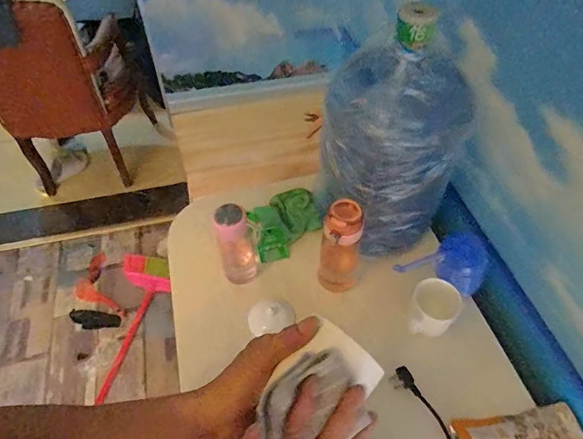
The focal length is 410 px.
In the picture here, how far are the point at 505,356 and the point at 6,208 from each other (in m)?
2.27

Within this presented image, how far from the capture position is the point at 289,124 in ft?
5.38

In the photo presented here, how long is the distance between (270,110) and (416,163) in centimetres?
98.0

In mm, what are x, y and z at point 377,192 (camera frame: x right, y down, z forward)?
(154, -48, 723)

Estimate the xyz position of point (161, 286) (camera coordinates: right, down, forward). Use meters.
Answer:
(-0.540, 0.279, 1.687)

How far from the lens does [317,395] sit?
1.049 feet

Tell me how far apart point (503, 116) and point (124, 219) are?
5.738 ft

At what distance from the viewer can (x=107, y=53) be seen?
5.634 ft

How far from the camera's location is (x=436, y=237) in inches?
34.05

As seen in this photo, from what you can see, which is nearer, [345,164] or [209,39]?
[345,164]

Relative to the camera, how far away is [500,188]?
793 millimetres

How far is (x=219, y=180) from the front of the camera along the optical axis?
1.87 m

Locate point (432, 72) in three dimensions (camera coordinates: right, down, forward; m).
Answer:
(0.218, -0.228, 0.630)

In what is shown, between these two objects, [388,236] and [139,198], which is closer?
[388,236]

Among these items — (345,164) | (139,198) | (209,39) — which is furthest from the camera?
(139,198)

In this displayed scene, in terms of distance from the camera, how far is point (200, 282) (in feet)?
3.55

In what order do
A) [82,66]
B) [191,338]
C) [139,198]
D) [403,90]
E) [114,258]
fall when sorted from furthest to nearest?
[139,198] → [114,258] → [82,66] → [191,338] → [403,90]

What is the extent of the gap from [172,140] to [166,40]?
2.692 feet

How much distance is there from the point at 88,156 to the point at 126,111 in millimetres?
293

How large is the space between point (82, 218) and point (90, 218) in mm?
44

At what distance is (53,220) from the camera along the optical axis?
6.564ft

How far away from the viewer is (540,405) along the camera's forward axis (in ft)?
2.35

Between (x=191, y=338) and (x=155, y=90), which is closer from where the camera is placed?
(x=191, y=338)
